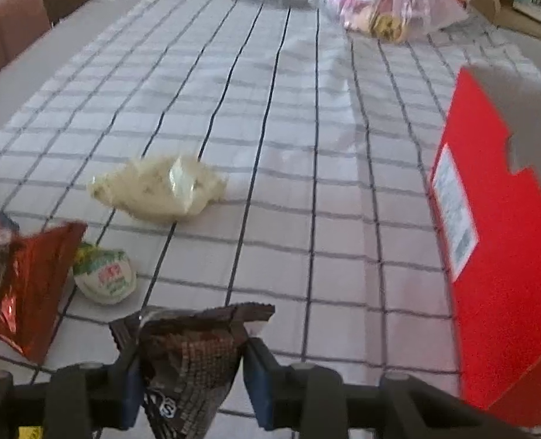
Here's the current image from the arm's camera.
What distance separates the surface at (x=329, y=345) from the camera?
approx. 234mm
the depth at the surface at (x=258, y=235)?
approx. 292mm
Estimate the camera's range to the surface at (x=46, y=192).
approx. 311mm
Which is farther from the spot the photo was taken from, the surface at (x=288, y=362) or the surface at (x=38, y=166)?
the surface at (x=38, y=166)
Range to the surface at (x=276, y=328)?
approx. 241mm
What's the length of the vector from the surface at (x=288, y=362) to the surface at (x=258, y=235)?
approx. 95mm
